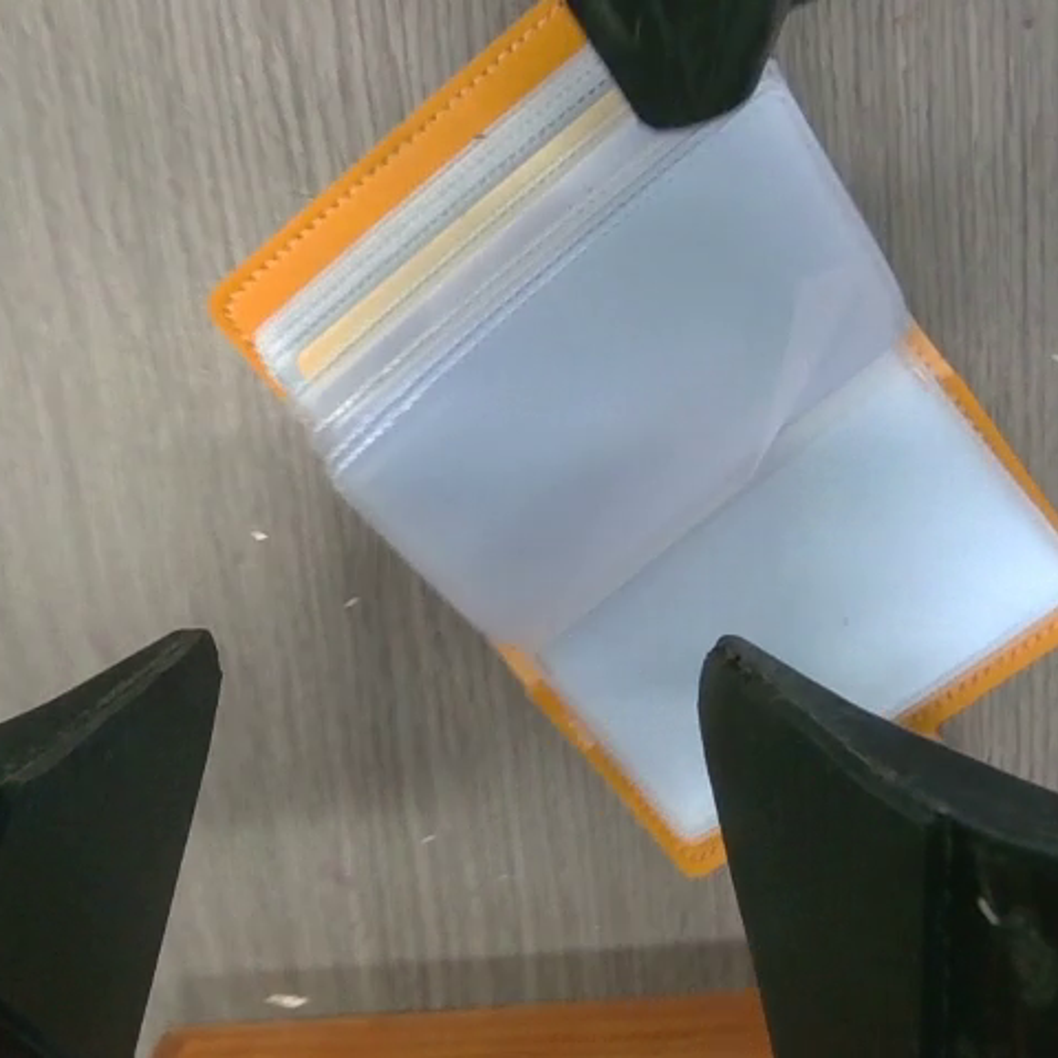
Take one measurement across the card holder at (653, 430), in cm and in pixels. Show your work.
True span ≈ 9.9 cm
Opposite edges: (437, 586), (884, 264)
Apparent span = √((884 − 437)² + (586 − 264)²) = 551 px
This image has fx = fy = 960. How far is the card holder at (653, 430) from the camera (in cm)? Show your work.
Distance from the camera = focal length × true span ÷ apparent span = 960 × 9.9 ÷ 551 = 17.2 cm
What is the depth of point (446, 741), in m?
0.205
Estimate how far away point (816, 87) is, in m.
0.174
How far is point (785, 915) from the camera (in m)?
0.110
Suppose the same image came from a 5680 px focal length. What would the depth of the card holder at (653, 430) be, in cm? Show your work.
Distance from the camera = focal length × true span ÷ apparent span = 5680 × 9.9 ÷ 551 = 102.1 cm
